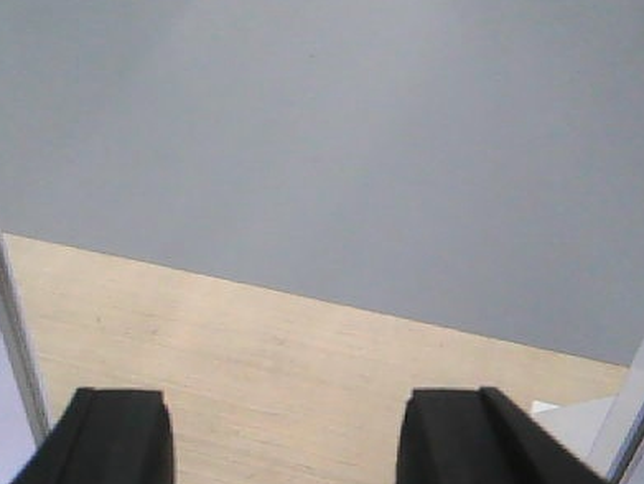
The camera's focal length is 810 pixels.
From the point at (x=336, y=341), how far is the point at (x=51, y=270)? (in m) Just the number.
0.52

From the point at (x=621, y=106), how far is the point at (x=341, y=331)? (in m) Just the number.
1.04

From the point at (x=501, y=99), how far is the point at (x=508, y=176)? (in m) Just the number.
0.30

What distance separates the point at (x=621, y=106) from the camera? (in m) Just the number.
2.00

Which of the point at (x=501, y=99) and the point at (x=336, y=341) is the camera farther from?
point at (x=501, y=99)

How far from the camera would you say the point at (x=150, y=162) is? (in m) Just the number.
1.67

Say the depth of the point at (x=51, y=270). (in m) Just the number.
1.43

